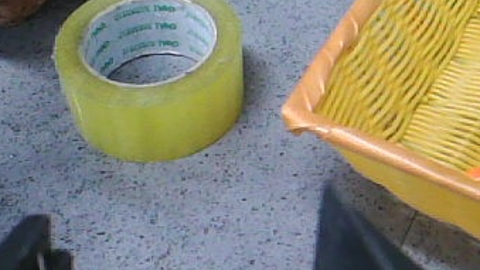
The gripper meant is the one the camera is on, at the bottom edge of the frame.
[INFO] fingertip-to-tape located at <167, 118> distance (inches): 10.3
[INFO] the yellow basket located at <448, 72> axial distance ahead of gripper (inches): 11.4
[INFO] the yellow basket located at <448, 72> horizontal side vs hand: right
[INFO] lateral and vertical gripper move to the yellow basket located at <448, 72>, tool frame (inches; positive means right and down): (6.2, 3.0)
